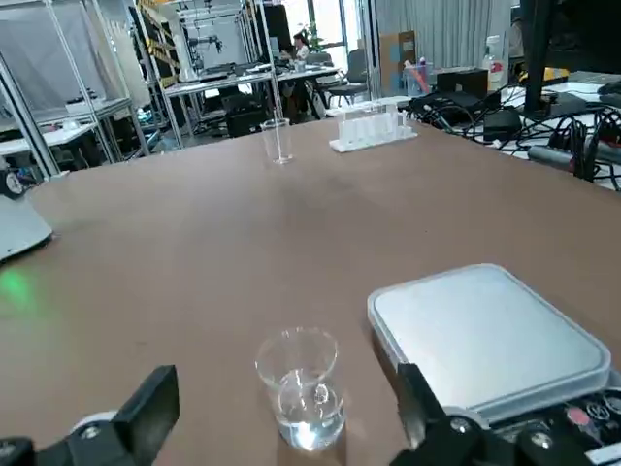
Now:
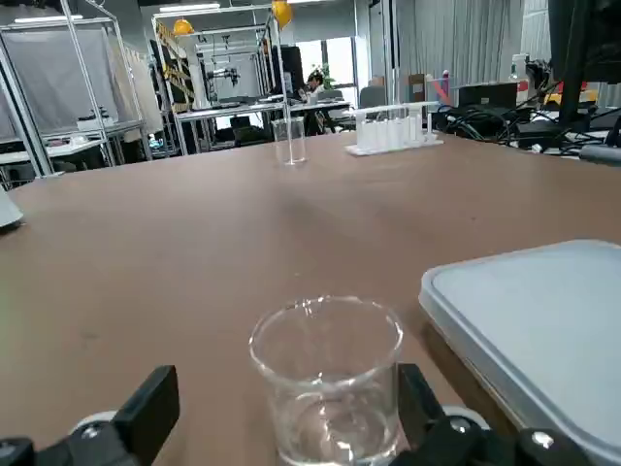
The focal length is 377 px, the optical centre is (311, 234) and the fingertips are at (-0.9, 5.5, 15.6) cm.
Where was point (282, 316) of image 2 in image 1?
[273, 344]
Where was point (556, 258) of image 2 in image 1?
[463, 282]
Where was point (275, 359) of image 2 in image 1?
[269, 369]
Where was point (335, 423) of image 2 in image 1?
[309, 399]
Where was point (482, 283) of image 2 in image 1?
[407, 304]
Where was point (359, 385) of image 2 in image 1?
[319, 382]
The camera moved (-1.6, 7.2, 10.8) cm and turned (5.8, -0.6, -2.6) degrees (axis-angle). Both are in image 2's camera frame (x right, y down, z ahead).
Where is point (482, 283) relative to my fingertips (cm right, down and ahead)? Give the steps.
Same point in image 1: (407, 304)
Lens distortion: small
Corrected for the turn = (407, 304) rotated by (-5.8, 0.6, 2.6) degrees = (409, 349)
Disparity in x = 409 - 482 = -73 px
Pixels from centre = 409 - 311 = 98 px
Depth = (focal length × move right - pixels from centre × move ahead) / disparity = (377 × (-1.6) - 98 × 10.8) / (-73) = (-603.2 - 1058.4) / (-73) = -1661.6 / (-73) = 22.8 cm
Right of the camera = (x - centre x) × depth / focal length = (482 - 311) × 22.8 / 377 = 10.3 cm
Down from the camera = (y - centre y) × depth / focal length = (283 - 234) × 22.8 / 377 = 3.0 cm
From the fingertips = (right, down, depth) - fingertips = (10.3, 3.0, 22.8) - (-0.9, 5.5, 15.6) = (11.2, -2.5, 7.2) cm
Between the fingers? no
